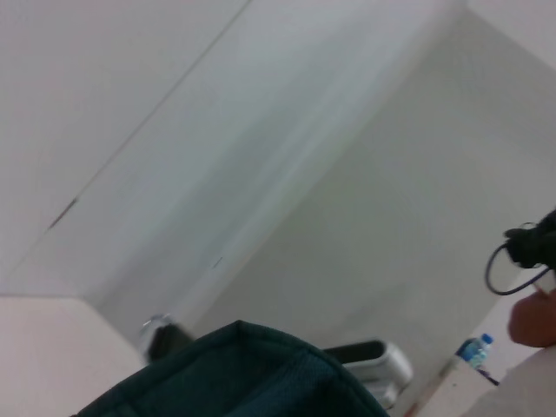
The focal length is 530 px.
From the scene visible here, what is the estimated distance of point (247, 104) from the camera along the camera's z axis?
31.87 inches

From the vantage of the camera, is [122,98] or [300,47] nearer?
[122,98]

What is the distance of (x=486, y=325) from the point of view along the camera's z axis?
1.748m

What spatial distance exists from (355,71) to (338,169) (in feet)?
1.874

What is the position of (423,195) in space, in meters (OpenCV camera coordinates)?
(0.492, -0.049, 1.729)

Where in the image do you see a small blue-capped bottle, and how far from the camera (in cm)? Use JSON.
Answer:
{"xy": [473, 350], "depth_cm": 167.4}

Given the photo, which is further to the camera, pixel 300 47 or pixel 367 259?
pixel 367 259

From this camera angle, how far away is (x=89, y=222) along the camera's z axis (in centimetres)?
66.7

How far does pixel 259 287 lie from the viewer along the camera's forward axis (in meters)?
1.672

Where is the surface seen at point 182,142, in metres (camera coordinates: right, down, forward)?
(-0.123, -0.094, 0.719)

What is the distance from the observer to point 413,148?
1.743m

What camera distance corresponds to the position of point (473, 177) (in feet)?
5.720

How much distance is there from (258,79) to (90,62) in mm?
347

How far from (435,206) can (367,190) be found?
226 mm

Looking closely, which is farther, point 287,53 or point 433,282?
point 433,282

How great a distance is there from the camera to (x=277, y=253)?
1684 mm

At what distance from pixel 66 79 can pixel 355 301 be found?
136.3cm

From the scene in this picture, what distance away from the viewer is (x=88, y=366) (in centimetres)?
64.7
